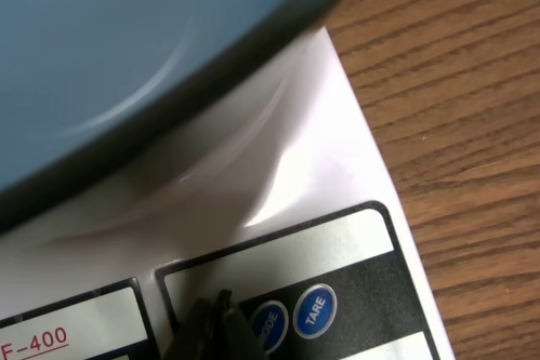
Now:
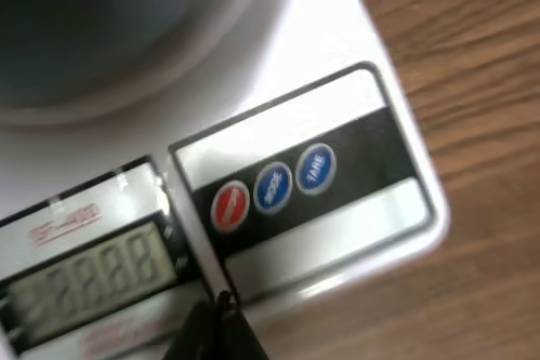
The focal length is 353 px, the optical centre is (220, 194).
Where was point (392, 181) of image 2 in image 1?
[398, 335]
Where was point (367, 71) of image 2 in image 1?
[375, 212]
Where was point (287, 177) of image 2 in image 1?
[283, 319]
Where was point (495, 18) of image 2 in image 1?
[500, 158]
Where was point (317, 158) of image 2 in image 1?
[319, 300]
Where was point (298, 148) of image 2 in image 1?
[297, 288]
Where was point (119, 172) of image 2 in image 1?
[97, 294]
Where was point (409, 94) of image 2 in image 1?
[416, 227]
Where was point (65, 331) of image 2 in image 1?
out of view
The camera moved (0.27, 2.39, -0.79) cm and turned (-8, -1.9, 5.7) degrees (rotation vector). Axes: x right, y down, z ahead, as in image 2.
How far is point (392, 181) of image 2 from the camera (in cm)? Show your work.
Match in image 1: (398, 335)
Lens distortion: small
Without the rotation = (398, 335) rotated by (8, 1.9, -5.7) degrees = (416, 264)
Disparity in y = 264 − 181 = 83 px
Pixels from centre = 264 − 194 = 70 px
Depth = (focal length × move down − pixels from centre × move ahead) ÷ disparity = (353 × 2.39 − 70 × (-0.79)) ÷ 83 = (843.67 − (-55.3)) ÷ 83 = 898.97 ÷ 83 = 10.8 cm
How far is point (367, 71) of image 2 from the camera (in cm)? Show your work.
Match in image 1: (375, 212)
Lens distortion: small
Without the rotation = (375, 212) rotated by (8, 1.9, -5.7) degrees = (389, 146)
Disparity in y = 146 − 71 = 75 px
Pixels from centre = 146 − 194 = -48 px
Depth = (focal length × move down − pixels from centre × move ahead) ÷ disparity = (353 × 2.39 − (-48) × (-0.79)) ÷ 75 = (843.67 − 37.92) ÷ 75 = 805.75 ÷ 75 = 10.7 cm
